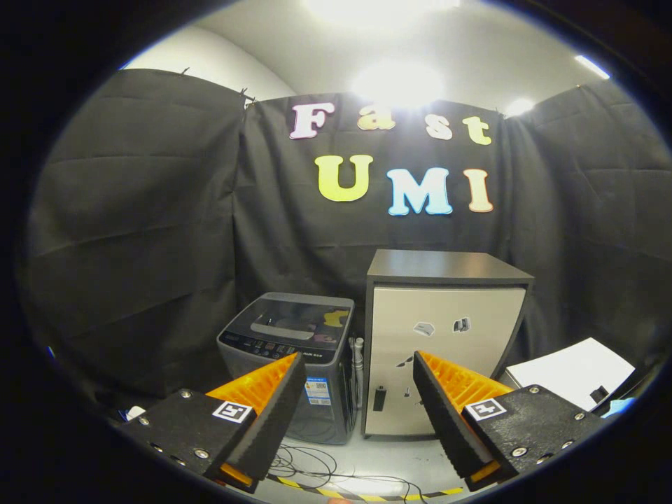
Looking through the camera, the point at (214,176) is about 98 cm away.
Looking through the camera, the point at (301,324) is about 68 cm away.
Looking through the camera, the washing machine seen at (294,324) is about 67 cm away.
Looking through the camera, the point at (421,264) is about 53 cm away.
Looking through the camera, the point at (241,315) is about 72 cm away.
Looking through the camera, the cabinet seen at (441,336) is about 45 cm away.
